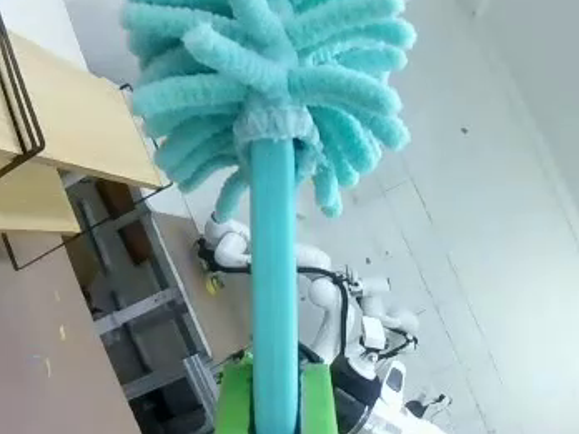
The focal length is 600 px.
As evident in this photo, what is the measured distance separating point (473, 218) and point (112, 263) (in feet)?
7.058

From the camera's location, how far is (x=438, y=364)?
3544 mm

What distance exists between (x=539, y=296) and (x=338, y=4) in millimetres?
3669

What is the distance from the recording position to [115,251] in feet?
11.497

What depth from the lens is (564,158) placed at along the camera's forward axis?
3.192 m

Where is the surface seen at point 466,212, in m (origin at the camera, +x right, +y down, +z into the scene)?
(1.065, -0.036, 3.536)

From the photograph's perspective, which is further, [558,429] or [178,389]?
[558,429]

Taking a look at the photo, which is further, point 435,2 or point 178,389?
point 435,2

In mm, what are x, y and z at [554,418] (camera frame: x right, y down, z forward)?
(1663, 1231, 3375)

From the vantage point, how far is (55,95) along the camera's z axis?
0.751 meters

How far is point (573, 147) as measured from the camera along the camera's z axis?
2.993 meters

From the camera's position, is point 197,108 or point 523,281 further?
point 523,281

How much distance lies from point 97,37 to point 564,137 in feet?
7.894

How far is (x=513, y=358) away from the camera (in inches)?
135.79

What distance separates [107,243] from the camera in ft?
11.333

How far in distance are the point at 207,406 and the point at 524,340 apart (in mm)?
2191

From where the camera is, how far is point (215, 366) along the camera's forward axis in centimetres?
217.4
